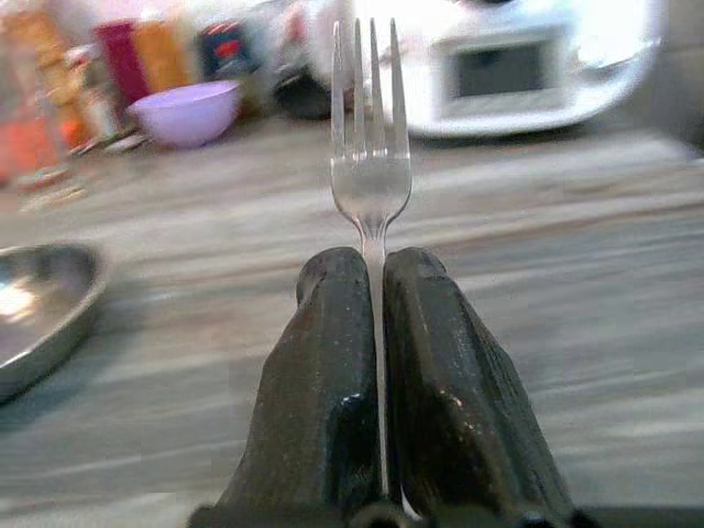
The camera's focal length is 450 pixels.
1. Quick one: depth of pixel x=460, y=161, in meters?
about 0.403 m
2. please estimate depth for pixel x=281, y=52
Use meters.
about 0.650 m
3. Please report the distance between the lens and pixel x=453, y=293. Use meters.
about 0.076 m
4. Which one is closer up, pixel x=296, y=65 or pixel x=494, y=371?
pixel x=494, y=371
